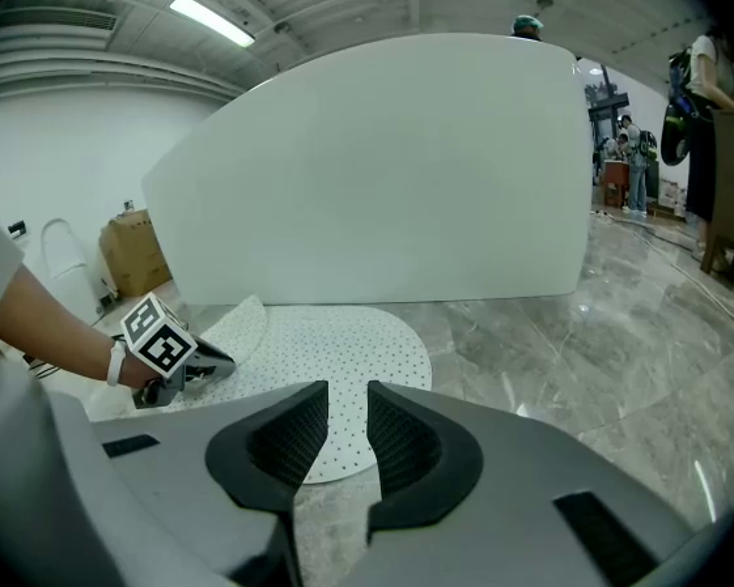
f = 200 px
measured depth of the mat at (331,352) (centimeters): 35.6
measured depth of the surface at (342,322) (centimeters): 43.5
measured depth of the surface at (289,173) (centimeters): 36.4
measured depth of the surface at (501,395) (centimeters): 22.7
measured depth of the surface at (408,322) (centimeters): 40.6
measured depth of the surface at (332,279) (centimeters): 47.5
